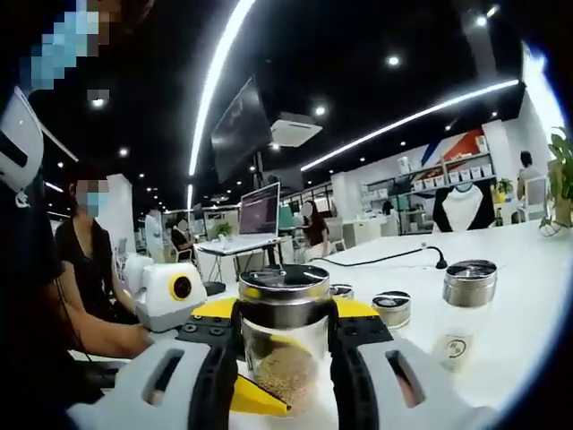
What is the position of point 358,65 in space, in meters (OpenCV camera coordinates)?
(1.043, -2.106, 1.905)

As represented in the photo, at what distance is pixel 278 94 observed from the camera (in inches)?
100.07

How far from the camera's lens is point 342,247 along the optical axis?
100.31 inches

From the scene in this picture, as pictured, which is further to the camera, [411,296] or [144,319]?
[411,296]

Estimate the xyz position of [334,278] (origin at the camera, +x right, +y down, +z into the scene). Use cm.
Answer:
(14.8, 18.9, 53.0)

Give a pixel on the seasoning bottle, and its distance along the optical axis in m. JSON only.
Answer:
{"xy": [283, 336], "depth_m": 0.081}

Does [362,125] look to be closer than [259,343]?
No

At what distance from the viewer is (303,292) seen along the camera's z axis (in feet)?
0.282

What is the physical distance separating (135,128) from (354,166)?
600.4 centimetres

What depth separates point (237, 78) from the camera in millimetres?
2039

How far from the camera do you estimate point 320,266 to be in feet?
2.259

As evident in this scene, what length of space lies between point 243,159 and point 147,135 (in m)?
3.284

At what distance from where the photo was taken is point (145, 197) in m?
5.229

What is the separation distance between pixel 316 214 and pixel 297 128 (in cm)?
162.1

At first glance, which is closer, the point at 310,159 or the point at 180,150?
the point at 180,150

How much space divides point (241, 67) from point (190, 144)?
220.7 cm

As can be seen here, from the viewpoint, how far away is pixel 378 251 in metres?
0.754

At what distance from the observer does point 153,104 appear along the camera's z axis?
197.7 centimetres
